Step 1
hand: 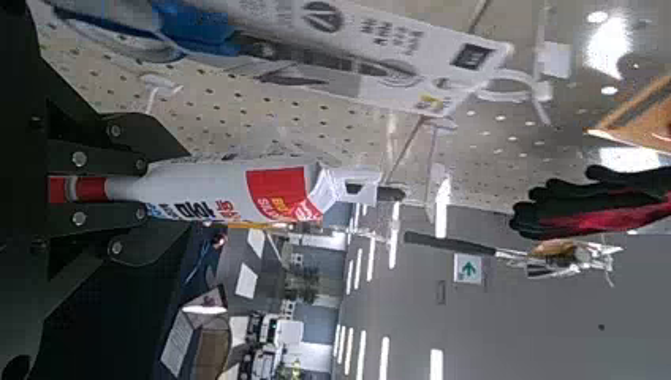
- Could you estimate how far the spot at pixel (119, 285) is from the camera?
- Looks like 1.40 m.
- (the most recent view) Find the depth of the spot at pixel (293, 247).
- Roughly 7.69 m from the viewpoint.
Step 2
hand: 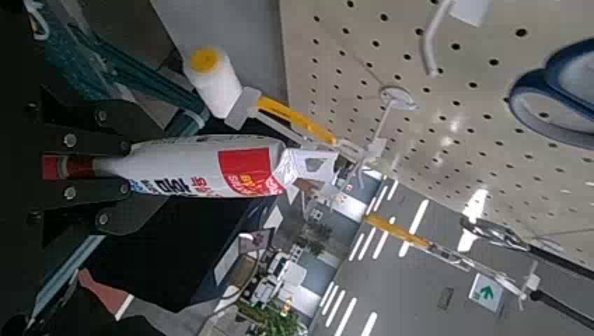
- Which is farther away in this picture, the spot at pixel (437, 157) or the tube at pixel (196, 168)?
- That's the spot at pixel (437, 157).
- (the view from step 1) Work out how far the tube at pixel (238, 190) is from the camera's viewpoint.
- That's 0.10 m.
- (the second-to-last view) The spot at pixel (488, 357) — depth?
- 2.33 m or so.
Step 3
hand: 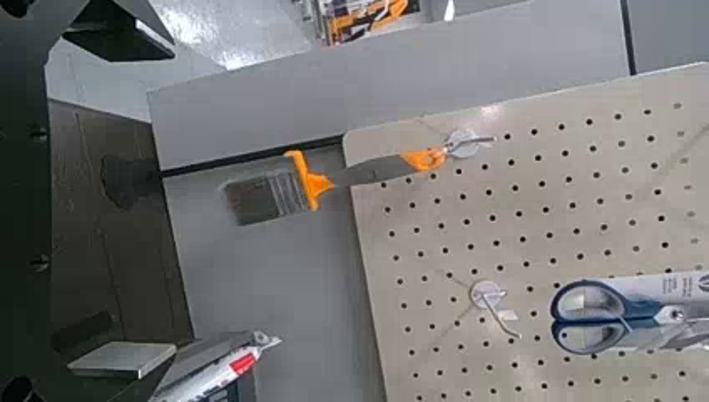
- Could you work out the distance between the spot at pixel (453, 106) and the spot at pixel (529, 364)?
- Looks like 0.31 m.
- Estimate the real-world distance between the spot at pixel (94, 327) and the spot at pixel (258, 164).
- It comes to 0.25 m.
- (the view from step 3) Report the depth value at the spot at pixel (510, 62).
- About 0.42 m from the camera.
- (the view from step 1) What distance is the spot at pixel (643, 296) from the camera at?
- It's 1.43 m away.
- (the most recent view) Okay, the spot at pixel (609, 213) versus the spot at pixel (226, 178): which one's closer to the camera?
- It's the spot at pixel (609, 213).
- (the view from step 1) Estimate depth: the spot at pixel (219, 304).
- I'd estimate 1.72 m.
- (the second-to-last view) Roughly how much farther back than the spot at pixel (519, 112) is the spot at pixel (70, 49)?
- That's about 0.13 m.
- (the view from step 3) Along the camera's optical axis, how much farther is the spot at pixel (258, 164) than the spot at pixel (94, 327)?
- by 0.09 m
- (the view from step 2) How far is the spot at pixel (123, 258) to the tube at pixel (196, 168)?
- 1.64 m
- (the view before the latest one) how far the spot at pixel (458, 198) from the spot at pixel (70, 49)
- Estimated: 0.50 m.
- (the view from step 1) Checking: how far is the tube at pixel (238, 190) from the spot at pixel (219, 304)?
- Approximately 1.80 m.
